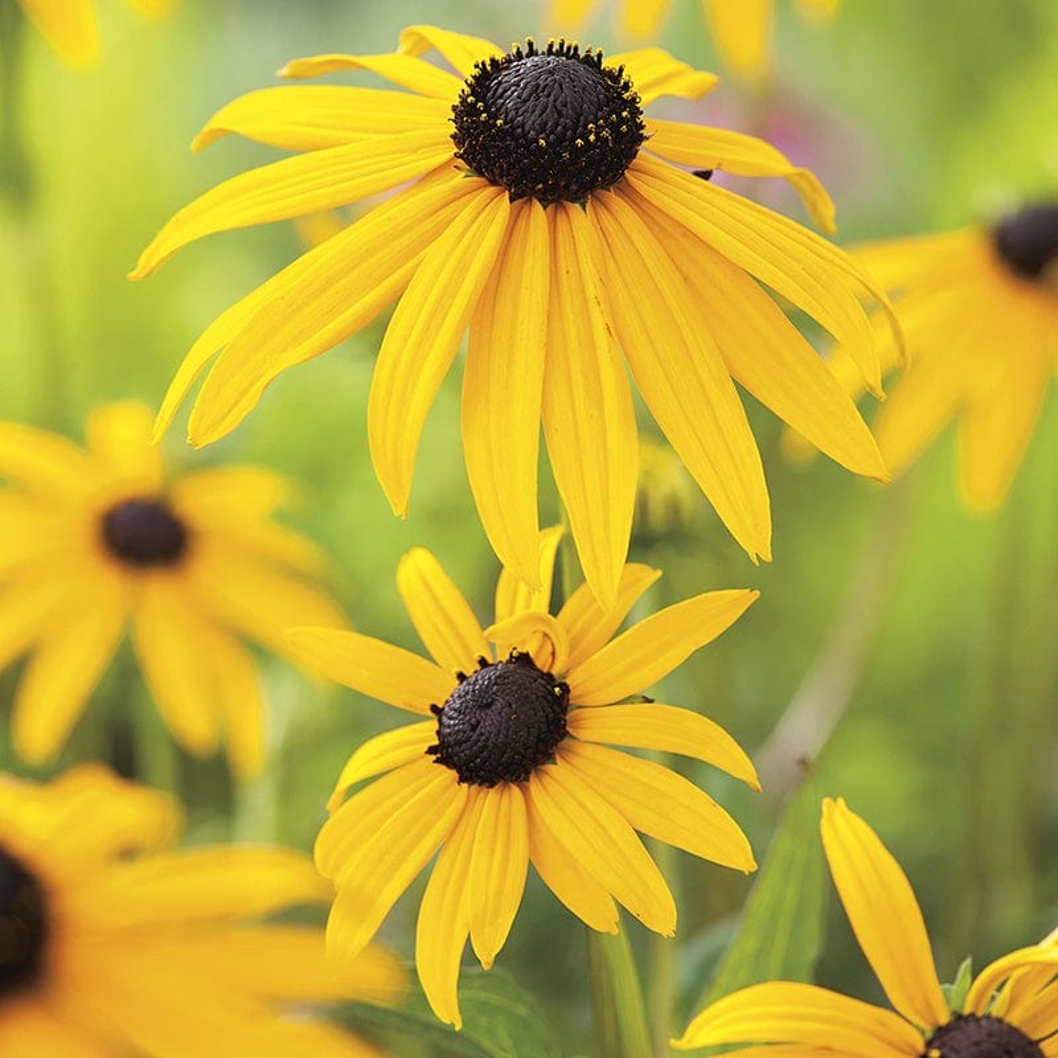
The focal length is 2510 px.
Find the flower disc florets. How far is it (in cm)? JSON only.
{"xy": [548, 122], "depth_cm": 25.3}
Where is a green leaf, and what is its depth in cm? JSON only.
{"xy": [782, 906], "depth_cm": 27.4}
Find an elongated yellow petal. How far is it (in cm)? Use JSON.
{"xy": [587, 409], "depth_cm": 24.2}
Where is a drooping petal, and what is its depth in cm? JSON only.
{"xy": [881, 911], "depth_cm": 24.6}
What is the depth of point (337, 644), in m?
0.255
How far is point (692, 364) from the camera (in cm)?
24.4
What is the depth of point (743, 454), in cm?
24.1
